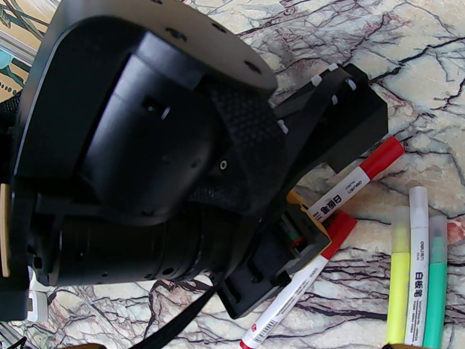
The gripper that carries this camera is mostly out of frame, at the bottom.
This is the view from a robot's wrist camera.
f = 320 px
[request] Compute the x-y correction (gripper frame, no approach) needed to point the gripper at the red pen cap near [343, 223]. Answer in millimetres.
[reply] In the gripper's frame, pointing the fingers straight at the red pen cap near [343, 223] calls for a shift of 73 mm to the right and 51 mm down.
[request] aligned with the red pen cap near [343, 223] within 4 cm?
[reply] No
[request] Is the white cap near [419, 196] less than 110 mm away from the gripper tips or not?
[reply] No
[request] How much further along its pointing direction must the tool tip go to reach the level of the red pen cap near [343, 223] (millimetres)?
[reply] Still 144 mm.
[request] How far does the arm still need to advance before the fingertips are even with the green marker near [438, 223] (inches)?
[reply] The green marker near [438, 223]: 4.4 in.
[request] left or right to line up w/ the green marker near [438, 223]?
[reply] Right!
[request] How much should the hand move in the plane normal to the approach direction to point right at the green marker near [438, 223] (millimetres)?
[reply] Move the gripper 139 mm to the right and 33 mm down.
